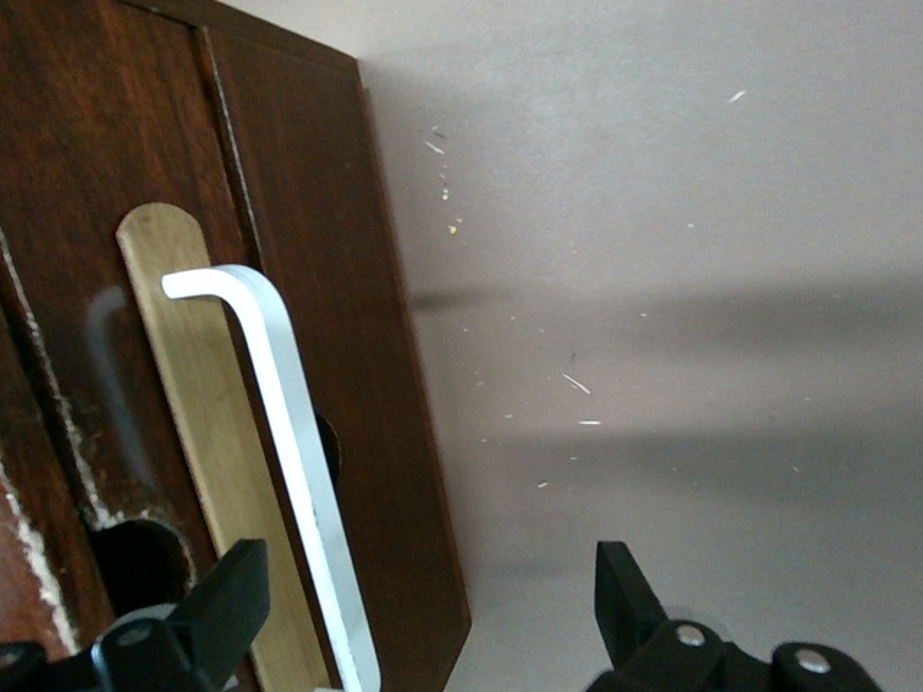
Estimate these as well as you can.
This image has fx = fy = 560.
Q1. According to the camera on the gripper, do we move up or down to point at the handle at (296, 434)?
A1. up

Q2. Left or right: where is the handle at (296, 434) relative to the jaws?
A2. left

Q3. Camera-to-handle at (296, 434) range (cm)?
A3. 16.4 cm

